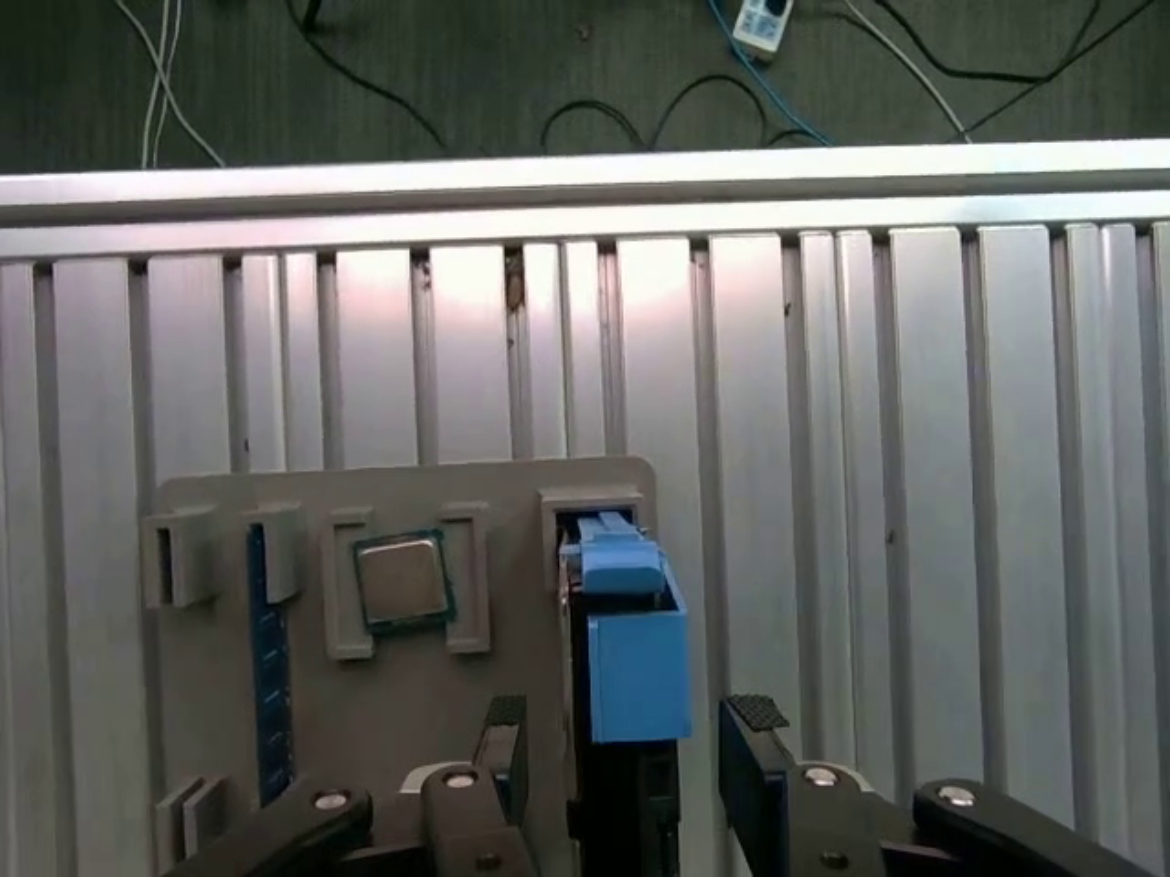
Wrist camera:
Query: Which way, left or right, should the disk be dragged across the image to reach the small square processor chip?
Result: left
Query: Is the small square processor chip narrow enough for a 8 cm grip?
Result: yes
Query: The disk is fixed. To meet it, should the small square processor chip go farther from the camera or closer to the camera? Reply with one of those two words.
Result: closer
